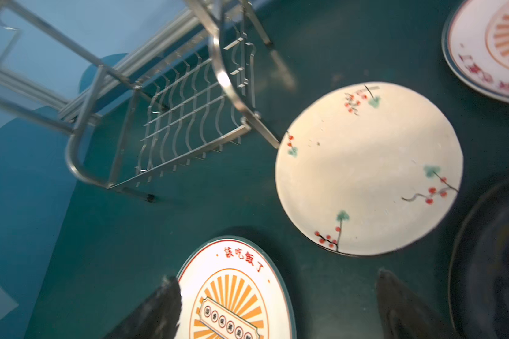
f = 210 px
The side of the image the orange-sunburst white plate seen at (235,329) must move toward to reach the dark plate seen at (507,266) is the right.
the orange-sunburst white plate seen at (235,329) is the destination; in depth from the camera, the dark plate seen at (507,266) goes farther
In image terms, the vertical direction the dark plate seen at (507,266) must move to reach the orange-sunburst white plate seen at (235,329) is down.
